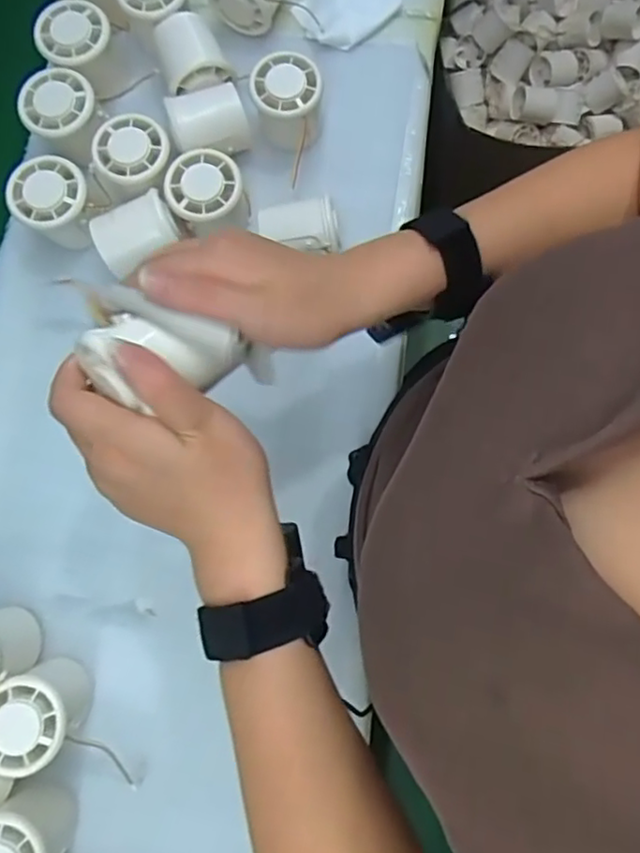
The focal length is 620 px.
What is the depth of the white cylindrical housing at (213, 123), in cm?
49.2
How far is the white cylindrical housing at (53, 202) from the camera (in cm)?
47.5
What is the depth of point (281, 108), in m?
0.468
